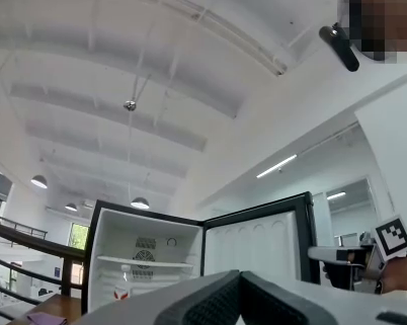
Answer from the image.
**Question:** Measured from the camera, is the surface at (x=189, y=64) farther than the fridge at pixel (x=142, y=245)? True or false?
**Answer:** true

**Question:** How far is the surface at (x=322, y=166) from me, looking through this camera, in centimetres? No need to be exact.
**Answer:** about 279 centimetres

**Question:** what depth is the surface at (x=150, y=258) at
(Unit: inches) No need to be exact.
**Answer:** about 24 inches

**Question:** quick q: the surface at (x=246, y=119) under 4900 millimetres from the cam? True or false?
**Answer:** true

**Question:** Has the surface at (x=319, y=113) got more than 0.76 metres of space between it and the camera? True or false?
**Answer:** true

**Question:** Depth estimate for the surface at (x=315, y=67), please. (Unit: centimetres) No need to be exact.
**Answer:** about 142 centimetres

